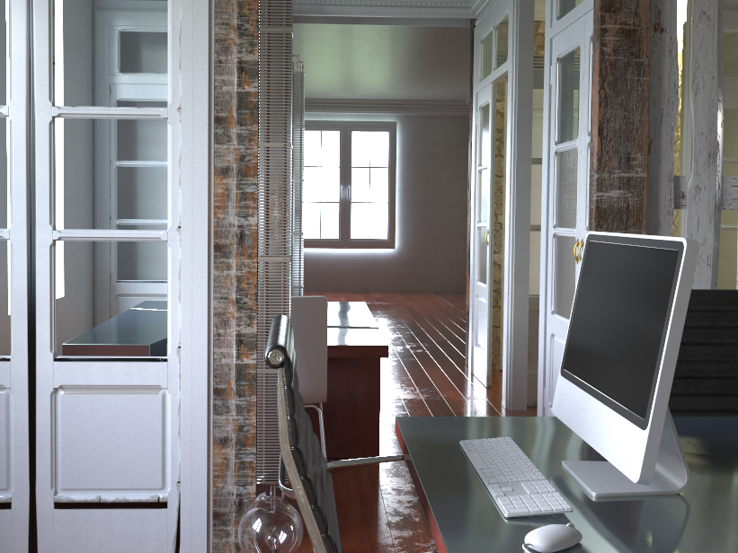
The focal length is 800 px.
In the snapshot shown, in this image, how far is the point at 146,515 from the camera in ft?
9.38

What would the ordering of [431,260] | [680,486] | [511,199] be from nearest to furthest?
[680,486]
[511,199]
[431,260]

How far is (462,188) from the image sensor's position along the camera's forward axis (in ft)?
41.2

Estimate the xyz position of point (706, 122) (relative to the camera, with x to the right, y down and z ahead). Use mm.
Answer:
(1185, -542, 2809)

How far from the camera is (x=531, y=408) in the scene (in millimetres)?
5195

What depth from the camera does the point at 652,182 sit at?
2.81 metres

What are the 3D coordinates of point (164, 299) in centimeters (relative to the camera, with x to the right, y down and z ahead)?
(-73, 8, 282)

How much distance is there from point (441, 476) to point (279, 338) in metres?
0.44

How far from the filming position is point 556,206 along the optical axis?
4160 millimetres

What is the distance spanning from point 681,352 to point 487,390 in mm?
3251

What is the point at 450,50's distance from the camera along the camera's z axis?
8.48 m

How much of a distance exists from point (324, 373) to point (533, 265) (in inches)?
91.9

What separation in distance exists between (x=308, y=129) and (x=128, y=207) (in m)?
9.64

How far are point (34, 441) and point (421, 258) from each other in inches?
395

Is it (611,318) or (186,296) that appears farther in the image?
(186,296)

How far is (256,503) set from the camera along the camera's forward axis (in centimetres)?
267

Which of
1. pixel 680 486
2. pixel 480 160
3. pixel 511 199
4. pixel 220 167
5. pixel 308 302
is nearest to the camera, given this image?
pixel 680 486

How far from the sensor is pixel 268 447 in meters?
2.82

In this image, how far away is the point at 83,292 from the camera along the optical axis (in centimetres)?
279

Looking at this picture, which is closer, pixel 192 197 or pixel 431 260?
pixel 192 197

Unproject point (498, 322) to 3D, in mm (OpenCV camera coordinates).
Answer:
(1031, 367, 6407)

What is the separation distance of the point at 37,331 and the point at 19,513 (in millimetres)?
655
